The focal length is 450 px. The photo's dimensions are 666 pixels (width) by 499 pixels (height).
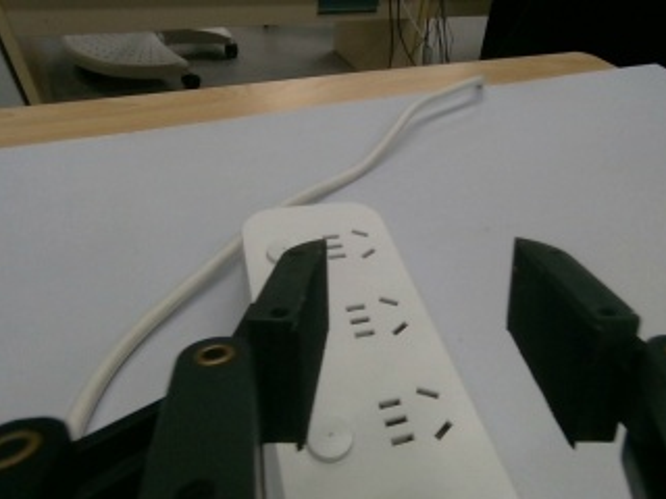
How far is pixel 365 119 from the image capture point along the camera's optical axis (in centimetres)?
35.5

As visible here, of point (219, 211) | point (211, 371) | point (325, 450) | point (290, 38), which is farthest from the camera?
point (290, 38)

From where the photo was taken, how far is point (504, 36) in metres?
1.341

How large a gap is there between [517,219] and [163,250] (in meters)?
0.208

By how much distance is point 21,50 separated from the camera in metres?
1.152

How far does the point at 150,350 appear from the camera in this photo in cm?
19.6

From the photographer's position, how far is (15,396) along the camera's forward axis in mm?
179

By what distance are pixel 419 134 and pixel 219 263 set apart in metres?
0.198

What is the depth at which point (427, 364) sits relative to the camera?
163 millimetres

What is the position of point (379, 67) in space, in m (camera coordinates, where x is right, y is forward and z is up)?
(0.174, 1.651, 0.670)

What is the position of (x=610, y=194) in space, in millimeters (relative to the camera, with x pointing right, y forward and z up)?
(200, 307, 40)

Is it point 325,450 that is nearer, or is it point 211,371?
point 211,371

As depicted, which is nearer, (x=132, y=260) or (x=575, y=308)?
(x=575, y=308)

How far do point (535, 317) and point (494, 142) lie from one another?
0.292 m

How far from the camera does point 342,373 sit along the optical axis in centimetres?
15.9

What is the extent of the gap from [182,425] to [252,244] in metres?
0.146

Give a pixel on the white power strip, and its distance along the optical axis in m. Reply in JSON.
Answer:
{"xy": [379, 352], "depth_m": 0.166}

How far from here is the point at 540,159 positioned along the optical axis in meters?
0.334
